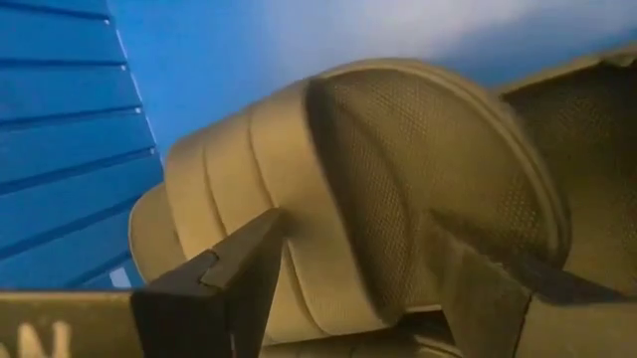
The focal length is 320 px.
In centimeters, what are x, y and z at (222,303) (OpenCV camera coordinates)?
(-1.9, 2.5, 6.4)

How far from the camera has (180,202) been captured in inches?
4.52

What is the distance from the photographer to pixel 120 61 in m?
0.221

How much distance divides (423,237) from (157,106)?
20.3 centimetres

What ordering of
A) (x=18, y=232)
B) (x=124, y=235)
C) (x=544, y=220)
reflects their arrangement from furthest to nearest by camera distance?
(x=124, y=235), (x=18, y=232), (x=544, y=220)

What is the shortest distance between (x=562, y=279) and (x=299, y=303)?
0.071m

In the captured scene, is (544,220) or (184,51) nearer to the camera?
(544,220)

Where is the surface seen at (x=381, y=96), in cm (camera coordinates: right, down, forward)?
(2.0, -2.5, 10.1)

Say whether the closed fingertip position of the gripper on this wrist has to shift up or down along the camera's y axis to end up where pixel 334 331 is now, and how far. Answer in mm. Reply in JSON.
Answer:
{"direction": "down", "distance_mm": 32}

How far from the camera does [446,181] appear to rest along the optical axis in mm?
90

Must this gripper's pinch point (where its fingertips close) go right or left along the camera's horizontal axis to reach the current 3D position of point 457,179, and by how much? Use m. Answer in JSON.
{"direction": "right", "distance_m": 0.028}

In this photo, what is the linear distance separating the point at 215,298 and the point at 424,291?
6.5 centimetres

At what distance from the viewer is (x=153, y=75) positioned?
8.57 inches

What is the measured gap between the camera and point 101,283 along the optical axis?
19.3cm

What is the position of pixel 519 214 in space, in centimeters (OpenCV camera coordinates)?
(5.2, 1.0, 8.2)

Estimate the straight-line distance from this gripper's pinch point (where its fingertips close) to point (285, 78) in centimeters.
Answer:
10.1

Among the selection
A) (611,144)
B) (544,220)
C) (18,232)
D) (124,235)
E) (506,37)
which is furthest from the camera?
(124,235)

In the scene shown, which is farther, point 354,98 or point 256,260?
point 354,98

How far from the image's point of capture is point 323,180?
3.71 inches

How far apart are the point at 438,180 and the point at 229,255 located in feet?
0.195

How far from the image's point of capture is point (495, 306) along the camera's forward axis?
0.064 meters

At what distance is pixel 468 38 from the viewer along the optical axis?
5.21 inches

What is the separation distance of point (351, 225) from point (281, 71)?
0.358 ft

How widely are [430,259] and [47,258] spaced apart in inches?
7.73

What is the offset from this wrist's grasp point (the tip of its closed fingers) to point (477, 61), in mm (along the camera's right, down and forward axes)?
(56, -67, 24)

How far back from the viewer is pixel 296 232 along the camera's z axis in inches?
3.95
